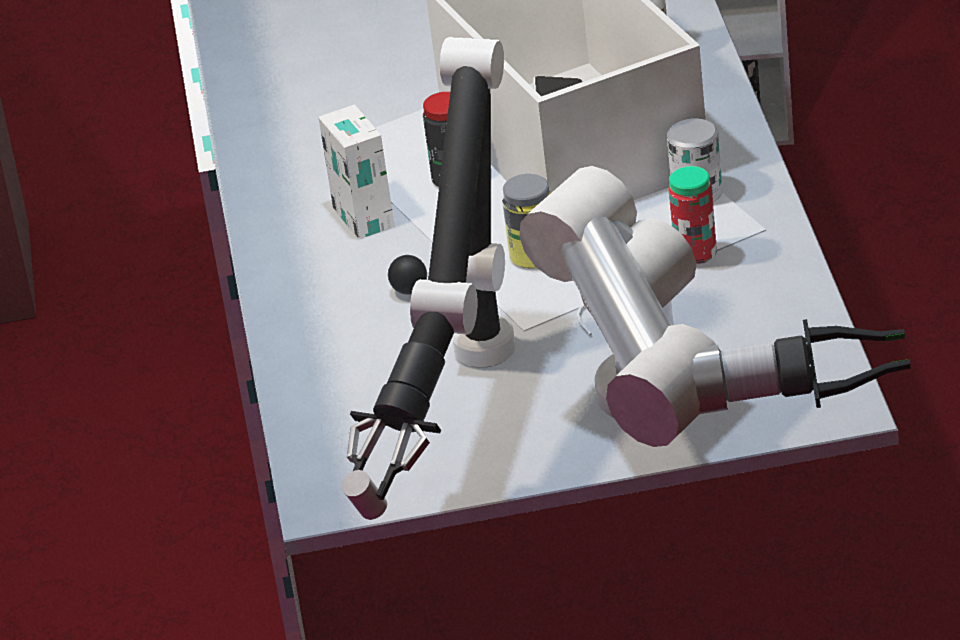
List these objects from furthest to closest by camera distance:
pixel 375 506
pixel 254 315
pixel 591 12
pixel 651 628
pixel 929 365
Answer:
pixel 929 365
pixel 651 628
pixel 591 12
pixel 254 315
pixel 375 506

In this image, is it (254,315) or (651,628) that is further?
(651,628)

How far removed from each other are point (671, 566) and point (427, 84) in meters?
0.947

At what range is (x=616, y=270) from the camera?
4.387 metres

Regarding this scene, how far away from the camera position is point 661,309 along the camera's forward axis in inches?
171.57

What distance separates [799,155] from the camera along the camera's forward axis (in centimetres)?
662.3

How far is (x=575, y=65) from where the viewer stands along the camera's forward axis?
528.9 cm

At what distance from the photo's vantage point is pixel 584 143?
16.051 feet

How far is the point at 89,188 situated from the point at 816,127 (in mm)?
1446

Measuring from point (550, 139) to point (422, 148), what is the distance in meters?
0.352

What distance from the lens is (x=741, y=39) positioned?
6588 millimetres

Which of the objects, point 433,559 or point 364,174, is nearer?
point 364,174

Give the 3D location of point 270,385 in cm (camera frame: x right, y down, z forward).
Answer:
(-29.0, 9.1, 472.0)

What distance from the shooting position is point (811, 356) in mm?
4270

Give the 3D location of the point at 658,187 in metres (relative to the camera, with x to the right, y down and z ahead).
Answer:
(0.261, -0.194, 4.995)

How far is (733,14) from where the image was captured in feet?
21.869

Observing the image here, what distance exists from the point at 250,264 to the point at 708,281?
0.674 metres
